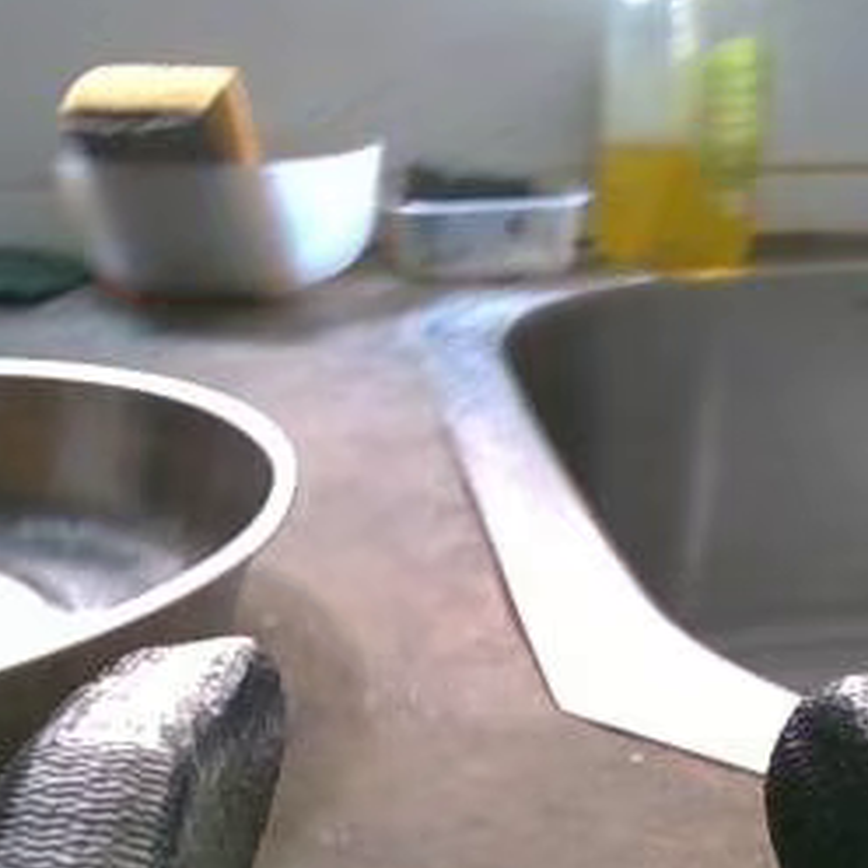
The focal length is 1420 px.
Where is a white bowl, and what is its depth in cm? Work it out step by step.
Pixel: (176, 229)
Opposite edges: (75, 223), (373, 219)
Span in pixels = √((373 - 75)² + (223 - 219)²) = 298 px
Actual span ≈ 12.0 cm
Depth = focal length · actual span / span in pixels = 1420 · 12.0 / 298 = 57.2 cm
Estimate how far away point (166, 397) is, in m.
0.315
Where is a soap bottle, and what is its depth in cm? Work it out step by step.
Pixel: (687, 78)
Opposite edges: (605, 35), (759, 45)
Span in pixels = √((759 - 605)² + (45 - 35)²) = 154 px
Actual span ≈ 6.6 cm
Depth = focal length · actual span / span in pixels = 1420 · 6.6 / 154 = 60.9 cm
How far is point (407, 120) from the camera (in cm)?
66.0
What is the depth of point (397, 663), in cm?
26.7
